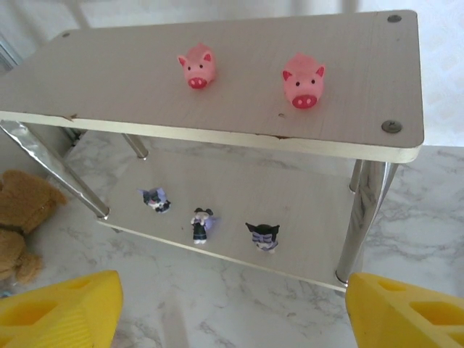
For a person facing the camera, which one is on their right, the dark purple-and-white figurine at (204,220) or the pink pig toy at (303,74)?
the dark purple-and-white figurine
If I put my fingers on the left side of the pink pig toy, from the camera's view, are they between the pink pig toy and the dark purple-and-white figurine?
yes
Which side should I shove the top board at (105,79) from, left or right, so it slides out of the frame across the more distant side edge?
left
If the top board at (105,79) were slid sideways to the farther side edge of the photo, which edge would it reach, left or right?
right
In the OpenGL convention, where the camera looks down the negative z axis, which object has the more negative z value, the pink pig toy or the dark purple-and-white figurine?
the dark purple-and-white figurine
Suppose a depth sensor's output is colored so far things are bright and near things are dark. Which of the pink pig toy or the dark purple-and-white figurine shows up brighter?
the dark purple-and-white figurine
